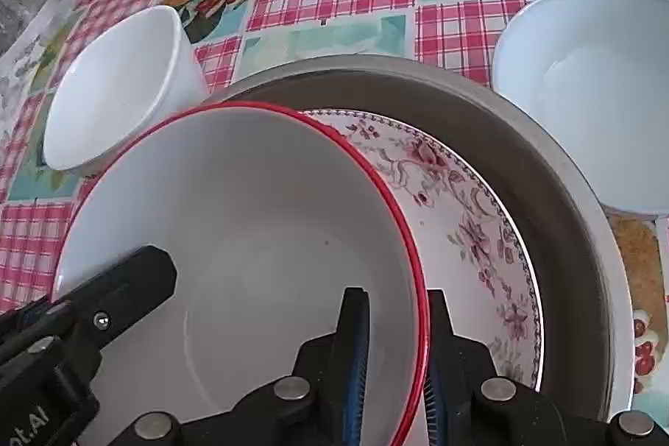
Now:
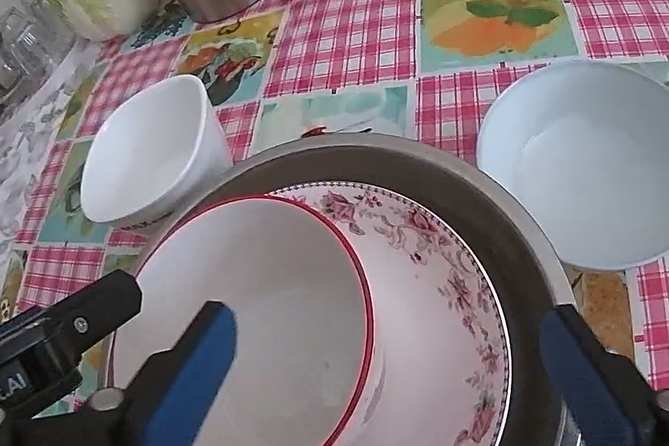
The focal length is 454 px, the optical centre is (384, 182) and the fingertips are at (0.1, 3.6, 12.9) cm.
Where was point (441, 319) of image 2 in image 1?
[452, 273]
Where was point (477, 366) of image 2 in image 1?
[498, 331]
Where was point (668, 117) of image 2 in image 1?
out of view
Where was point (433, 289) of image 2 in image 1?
[442, 237]
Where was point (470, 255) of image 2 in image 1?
[489, 192]
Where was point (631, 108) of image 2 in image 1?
[662, 38]
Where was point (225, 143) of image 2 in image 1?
[203, 80]
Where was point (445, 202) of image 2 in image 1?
[456, 133]
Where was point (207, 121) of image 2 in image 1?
[181, 52]
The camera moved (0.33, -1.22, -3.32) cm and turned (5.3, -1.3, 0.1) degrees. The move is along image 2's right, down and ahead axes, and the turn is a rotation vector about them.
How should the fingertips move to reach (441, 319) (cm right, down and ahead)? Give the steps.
Match in image 1: (452, 273)
Lens distortion: small
With the camera's turn undone = (452, 273) rotated by (-5.3, 1.3, -0.1) degrees = (464, 318)
Parallax in x = 464 - 441 = 23 px
Pixels from centre = 464 - 384 = 80 px
Depth = (focal length · move right - pixels from centre · move ahead) / parallax = (454 · 0.33 - 80 · (-3.32)) / 23 = (149.82 - (-265.6)) / 23 = 415.42 / 23 = 18.1 cm
Right of the camera ≈ 2.4 cm
Down from the camera ≈ 5.6 cm
From the fingertips = (right, down, depth) - fingertips = (2.4, 5.6, 18.1) - (0.1, 3.6, 12.9) = (2.3, 2.0, 5.2) cm
If I closed now, would that point be between the fingertips? no
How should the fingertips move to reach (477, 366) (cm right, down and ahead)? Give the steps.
Match in image 1: (498, 331)
Lens distortion: noticeable, but triangulation still works here
With the camera's turn undone = (498, 331) rotated by (-5.3, 1.3, -0.1) degrees = (514, 380)
Parallax in x = 514 - 477 = 37 px
Pixels from centre = 514 - 384 = 130 px
Depth = (focal length · move right - pixels from centre · move ahead) / parallax = (454 · 0.33 - 130 · (-3.32)) / 37 = (149.82 - (-431.6)) / 37 = 581.42 / 37 = 15.7 cm
Right of the camera ≈ 3.5 cm
Down from the camera ≈ 6.8 cm
From the fingertips = (right, down, depth) - fingertips = (3.5, 6.8, 15.7) - (0.1, 3.6, 12.9) = (3.4, 3.2, 2.8) cm
If I closed now, would that point be between the fingertips? no
